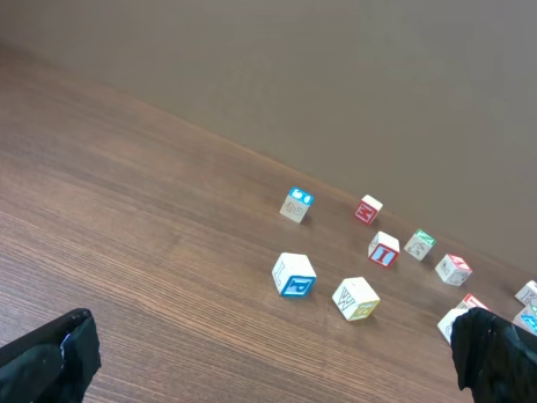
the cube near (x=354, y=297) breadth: 3.9 centimetres
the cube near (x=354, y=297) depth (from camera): 36.7 centimetres
